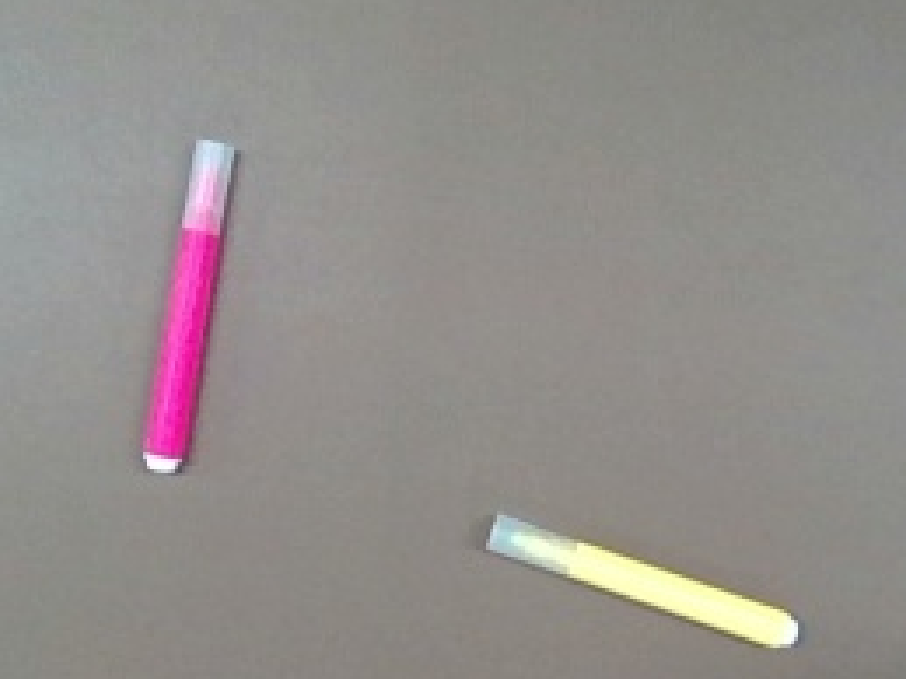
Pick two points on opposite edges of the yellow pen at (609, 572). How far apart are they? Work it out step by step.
Real span ≈ 13.6 cm
Edge pixels: (487, 530), (798, 637)
Apparent span = √((798 − 487)² + (637 − 530)²) = 329 px
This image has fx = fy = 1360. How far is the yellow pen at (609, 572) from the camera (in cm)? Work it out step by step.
Depth = focal length × real span ÷ apparent span = 1360 × 13.6 ÷ 329 = 56.2 cm
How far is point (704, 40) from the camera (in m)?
0.54
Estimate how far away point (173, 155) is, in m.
0.55
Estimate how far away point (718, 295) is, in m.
0.55
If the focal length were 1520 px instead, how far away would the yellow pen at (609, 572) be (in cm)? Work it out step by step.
Depth = focal length × real span ÷ apparent span = 1520 × 13.6 ÷ 329 = 62.8 cm
